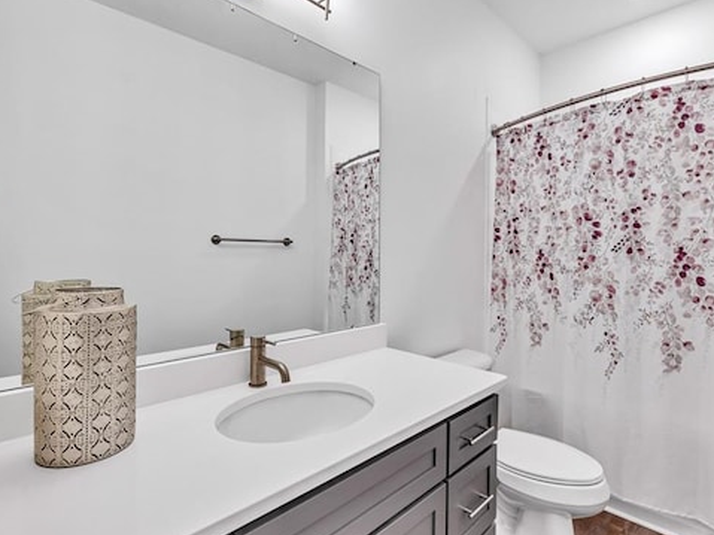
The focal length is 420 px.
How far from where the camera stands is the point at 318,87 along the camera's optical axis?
1.43m

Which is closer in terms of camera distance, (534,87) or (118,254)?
(118,254)

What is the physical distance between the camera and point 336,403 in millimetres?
1217

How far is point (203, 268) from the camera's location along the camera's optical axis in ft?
3.88

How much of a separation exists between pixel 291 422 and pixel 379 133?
107cm

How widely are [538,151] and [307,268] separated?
4.34 feet

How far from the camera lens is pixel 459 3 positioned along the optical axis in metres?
1.99

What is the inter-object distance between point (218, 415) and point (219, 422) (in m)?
0.02

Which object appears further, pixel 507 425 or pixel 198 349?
pixel 507 425

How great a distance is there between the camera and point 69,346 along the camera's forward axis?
28.5 inches

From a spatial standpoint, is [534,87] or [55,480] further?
[534,87]

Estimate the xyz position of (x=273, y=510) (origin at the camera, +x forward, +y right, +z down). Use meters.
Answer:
(0.69, -0.13, 0.39)

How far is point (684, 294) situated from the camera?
1.61 m

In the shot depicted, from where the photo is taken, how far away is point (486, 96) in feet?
7.21

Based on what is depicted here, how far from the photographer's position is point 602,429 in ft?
6.06

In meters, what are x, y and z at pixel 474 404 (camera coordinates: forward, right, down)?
(1.14, 0.32, 0.37)

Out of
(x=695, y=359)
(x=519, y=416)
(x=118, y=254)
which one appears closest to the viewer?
(x=118, y=254)

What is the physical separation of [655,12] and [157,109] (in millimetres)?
2545

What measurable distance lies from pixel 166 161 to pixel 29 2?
1.32 feet

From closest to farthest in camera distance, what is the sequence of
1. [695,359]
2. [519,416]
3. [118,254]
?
[118,254], [695,359], [519,416]

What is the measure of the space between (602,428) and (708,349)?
0.55 meters

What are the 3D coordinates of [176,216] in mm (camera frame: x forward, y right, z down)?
(1130, -470, -133)

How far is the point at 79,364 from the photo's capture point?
73 cm
